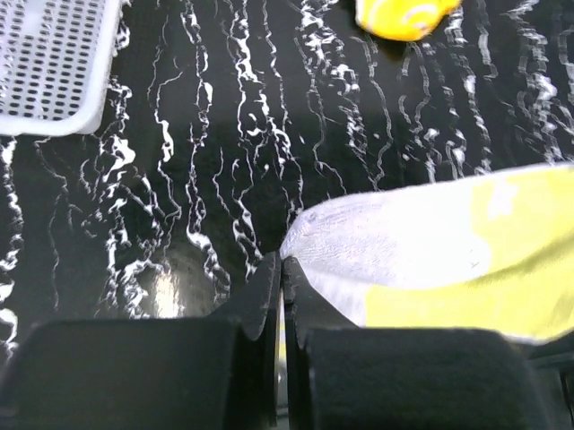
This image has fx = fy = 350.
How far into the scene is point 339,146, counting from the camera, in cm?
45.9
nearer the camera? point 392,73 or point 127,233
point 127,233
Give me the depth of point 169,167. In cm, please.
42.4
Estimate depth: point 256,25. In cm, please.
46.5
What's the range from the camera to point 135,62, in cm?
43.5
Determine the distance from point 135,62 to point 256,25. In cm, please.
16.5
